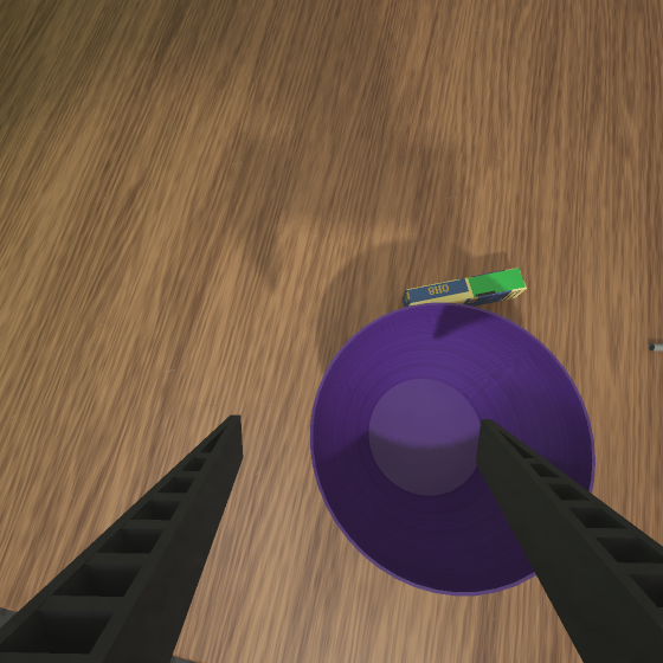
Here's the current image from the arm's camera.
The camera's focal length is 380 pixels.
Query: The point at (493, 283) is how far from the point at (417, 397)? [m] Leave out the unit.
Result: 0.08
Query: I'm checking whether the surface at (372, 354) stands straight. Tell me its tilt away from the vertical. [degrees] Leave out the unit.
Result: 28
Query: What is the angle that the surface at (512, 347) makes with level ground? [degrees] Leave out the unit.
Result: 68
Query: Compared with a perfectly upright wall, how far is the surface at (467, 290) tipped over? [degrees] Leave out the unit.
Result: 90
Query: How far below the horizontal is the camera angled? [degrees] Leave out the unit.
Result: 75
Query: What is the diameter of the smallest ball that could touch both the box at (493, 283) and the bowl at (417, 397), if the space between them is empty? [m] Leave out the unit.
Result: 0.02
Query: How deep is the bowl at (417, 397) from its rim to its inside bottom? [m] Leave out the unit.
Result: 0.05
